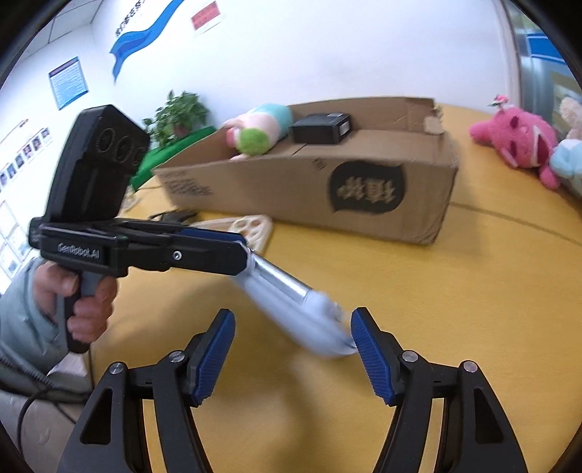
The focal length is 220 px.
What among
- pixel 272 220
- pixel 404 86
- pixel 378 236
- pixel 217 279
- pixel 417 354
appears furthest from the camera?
pixel 404 86

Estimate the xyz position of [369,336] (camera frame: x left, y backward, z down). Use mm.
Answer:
(-33, -86, 35)

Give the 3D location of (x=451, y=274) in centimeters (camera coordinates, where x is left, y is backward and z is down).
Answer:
(-13.6, -15.5, 1.8)

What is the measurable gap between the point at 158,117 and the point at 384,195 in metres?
1.555

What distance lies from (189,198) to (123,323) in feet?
0.704

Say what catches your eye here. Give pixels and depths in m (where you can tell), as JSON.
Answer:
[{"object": "yellow wooden tabletop", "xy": [454, 309], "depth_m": 0.135}, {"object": "shallow brown cardboard box", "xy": [363, 189], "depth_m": 0.169}, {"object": "pink plush toy", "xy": [516, 142]}, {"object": "small black carton", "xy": [322, 127], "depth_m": 0.371}]

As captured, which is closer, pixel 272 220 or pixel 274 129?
pixel 272 220

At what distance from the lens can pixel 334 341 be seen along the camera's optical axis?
11.6cm

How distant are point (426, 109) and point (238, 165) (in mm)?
387

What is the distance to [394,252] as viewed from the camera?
18.9cm

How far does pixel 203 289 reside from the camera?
0.722 feet

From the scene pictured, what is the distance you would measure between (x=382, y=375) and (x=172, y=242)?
11.6 cm

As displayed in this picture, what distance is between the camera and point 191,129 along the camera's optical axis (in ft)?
3.894

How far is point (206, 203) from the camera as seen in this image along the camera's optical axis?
0.315 metres

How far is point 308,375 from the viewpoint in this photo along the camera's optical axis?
13.7 cm

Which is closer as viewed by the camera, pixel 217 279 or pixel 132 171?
pixel 132 171

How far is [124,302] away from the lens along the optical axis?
242 millimetres

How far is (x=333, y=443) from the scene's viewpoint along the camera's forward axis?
0.325ft
